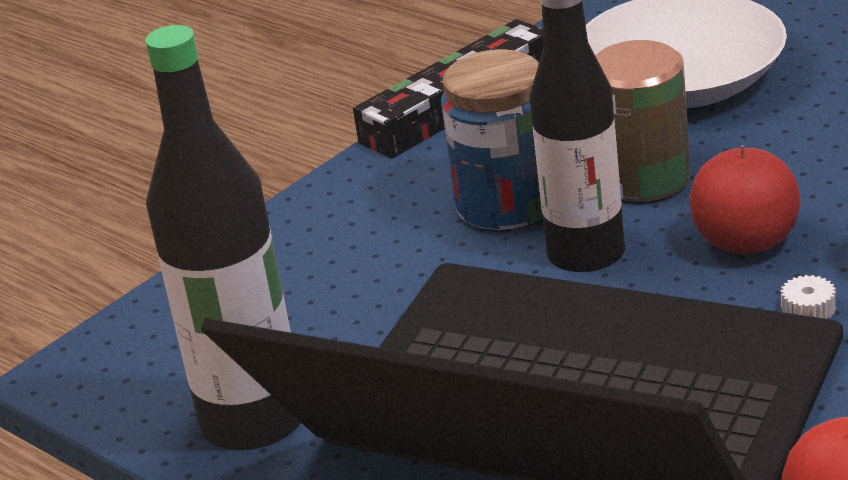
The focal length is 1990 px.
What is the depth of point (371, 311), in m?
1.49
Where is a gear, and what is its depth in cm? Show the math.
Position in the image: (809, 297)
Endpoints: (781, 291), (835, 299)
Span in pixels = √((835 - 781)² + (299 - 291)²) = 55 px
Physical span ≈ 3.8 cm
Distance from the camera = focal length · physical span / span in pixels = 1990 · 3.8 / 55 = 137.5 cm
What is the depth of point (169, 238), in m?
1.28
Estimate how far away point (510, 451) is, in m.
1.25
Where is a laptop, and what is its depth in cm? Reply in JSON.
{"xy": [552, 417], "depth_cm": 115.3}
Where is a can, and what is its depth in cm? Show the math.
Position in the image: (648, 118)
Endpoints: (636, 40), (664, 198)
Span in pixels = √((664 - 636)² + (198 - 40)²) = 160 px
Physical span ≈ 12.6 cm
Distance from the camera = focal length · physical span / span in pixels = 1990 · 12.6 / 160 = 156.7 cm
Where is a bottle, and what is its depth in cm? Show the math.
Position in the image: (212, 250)
Endpoints: (157, 250), (268, 224)
Span in pixels = √((268 - 157)² + (250 - 224)²) = 114 px
Physical span ≈ 7.4 cm
Distance from the camera = focal length · physical span / span in pixels = 1990 · 7.4 / 114 = 129.2 cm
